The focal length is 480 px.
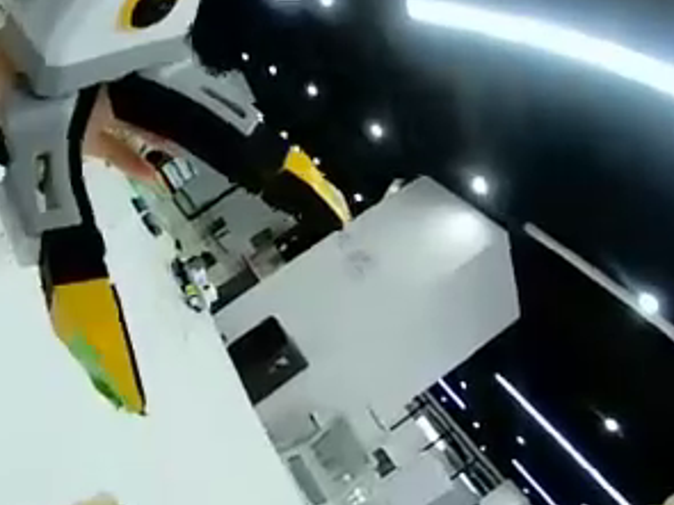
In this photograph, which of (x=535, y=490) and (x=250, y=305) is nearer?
(x=250, y=305)

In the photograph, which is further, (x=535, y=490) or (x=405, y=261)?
(x=535, y=490)

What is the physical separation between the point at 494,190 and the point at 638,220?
4.109 feet

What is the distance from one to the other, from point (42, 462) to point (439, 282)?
312.7 centimetres

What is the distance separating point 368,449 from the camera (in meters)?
2.62

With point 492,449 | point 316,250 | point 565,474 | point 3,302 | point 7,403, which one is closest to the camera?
point 7,403

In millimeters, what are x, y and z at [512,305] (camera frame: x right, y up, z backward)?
(1479, -437, -3847)

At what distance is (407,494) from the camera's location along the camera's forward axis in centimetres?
235.7

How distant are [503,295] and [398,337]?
40.72 inches

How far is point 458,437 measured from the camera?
535.0 centimetres

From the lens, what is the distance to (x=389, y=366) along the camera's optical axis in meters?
3.42

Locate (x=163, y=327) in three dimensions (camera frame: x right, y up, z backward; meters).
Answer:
(-0.465, -0.195, -1.214)

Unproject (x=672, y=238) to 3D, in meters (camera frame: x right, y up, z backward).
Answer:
(2.002, 0.113, -2.378)

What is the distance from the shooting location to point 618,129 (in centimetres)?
236.1

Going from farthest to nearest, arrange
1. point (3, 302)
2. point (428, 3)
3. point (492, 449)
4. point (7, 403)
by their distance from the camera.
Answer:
point (492, 449), point (428, 3), point (3, 302), point (7, 403)

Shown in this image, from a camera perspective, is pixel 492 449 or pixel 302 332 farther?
pixel 492 449

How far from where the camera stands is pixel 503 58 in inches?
111.21

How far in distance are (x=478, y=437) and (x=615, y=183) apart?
3.92 metres

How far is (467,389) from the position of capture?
5482 millimetres

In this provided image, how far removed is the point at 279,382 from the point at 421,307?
113.3 centimetres

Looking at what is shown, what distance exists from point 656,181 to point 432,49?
189.6 cm

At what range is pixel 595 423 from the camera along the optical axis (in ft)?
13.55

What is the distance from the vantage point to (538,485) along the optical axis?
4893 mm
